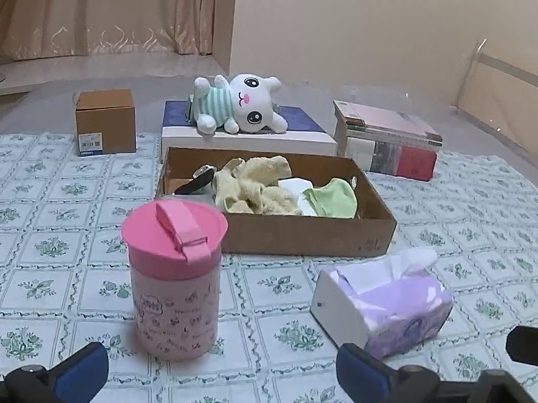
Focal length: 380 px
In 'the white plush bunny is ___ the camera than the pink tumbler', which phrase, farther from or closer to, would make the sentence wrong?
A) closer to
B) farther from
A
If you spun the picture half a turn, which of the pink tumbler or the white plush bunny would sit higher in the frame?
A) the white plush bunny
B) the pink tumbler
B
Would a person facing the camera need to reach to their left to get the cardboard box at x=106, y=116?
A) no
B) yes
A
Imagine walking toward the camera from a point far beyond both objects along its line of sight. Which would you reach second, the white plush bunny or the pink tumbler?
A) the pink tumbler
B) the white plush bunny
A
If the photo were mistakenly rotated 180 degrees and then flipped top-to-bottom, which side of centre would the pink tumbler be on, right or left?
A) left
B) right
B
